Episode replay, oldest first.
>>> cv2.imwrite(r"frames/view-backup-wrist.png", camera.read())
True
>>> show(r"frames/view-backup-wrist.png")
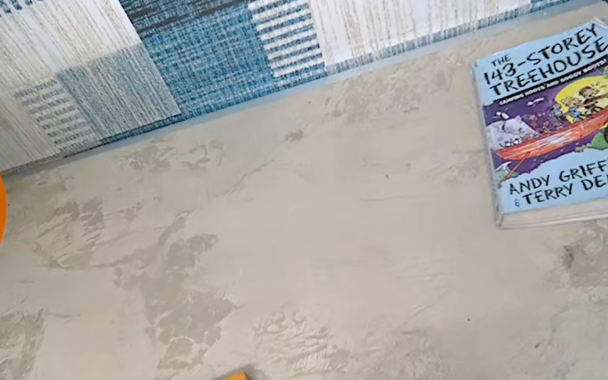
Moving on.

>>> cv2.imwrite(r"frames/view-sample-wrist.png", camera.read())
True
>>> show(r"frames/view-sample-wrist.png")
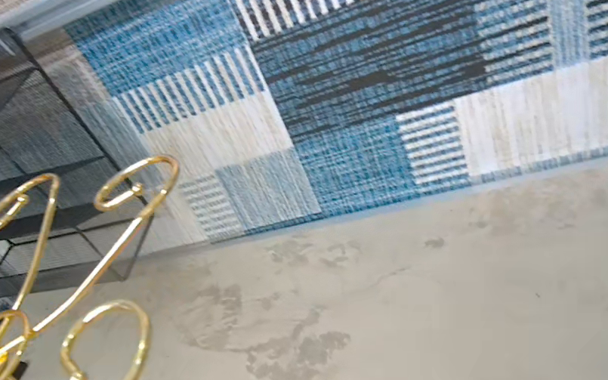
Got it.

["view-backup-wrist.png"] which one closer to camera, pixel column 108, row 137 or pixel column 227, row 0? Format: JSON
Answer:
{"estimate": "pixel column 227, row 0"}
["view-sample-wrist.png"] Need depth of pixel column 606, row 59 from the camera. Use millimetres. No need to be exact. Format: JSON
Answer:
{"estimate_mm": 578}
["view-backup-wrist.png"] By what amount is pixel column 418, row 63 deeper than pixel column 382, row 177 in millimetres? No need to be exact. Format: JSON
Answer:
{"estimate_mm": 83}
